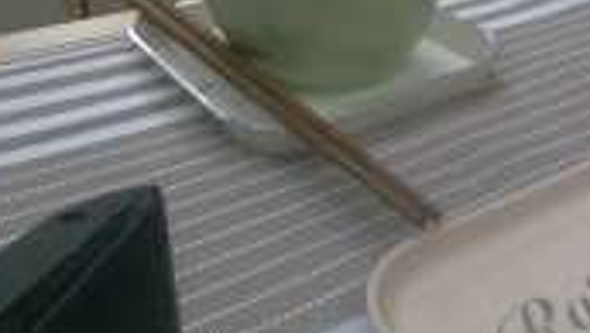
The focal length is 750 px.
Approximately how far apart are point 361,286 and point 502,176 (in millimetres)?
88

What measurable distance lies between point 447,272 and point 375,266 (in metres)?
0.026

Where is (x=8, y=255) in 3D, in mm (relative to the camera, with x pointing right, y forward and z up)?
(-26, 78, -8)

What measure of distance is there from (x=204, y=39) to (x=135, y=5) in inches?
2.51

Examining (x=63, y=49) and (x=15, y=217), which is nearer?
(x=15, y=217)

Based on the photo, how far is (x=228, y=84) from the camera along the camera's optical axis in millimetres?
377

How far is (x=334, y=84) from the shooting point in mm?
354

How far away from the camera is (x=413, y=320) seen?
0.232 meters

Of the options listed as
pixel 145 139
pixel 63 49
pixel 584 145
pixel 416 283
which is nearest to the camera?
pixel 416 283

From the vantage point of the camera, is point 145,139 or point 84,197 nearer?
point 84,197

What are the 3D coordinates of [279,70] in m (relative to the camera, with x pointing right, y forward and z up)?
(-0.005, 0.352, 0.044)

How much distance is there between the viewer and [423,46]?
400mm

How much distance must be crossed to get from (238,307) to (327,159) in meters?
0.091

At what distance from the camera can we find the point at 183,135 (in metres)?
0.345

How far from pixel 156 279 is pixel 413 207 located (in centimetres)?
17.8

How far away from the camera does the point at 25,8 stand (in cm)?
151.3

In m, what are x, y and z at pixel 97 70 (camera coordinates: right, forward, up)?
(-0.095, 0.402, 0.048)

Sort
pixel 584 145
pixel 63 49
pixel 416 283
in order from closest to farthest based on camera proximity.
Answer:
pixel 416 283, pixel 584 145, pixel 63 49

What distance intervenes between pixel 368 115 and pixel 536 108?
0.085 metres

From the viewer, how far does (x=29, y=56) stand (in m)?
0.428

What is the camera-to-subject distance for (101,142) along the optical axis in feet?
1.124

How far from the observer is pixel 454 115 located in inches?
13.60

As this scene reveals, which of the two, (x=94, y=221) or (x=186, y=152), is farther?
(x=186, y=152)
